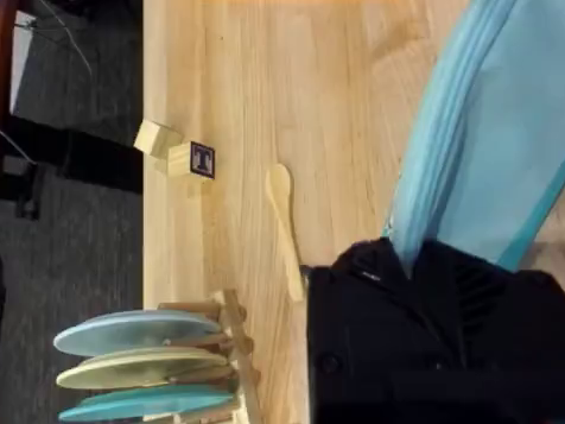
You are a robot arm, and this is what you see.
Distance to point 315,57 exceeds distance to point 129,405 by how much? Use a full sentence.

The extra depth of point 315,57 over point 129,405 is 0.094 m.

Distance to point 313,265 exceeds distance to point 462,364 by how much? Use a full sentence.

The extra depth of point 313,265 over point 462,364 is 0.216 m.

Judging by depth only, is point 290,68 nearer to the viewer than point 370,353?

nope

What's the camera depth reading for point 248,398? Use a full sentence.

Judging by eye, point 248,398 is 0.328 m from the camera.

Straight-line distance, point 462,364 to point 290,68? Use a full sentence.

Taking depth into account, point 462,364 and point 290,68 are 0.307 m apart.

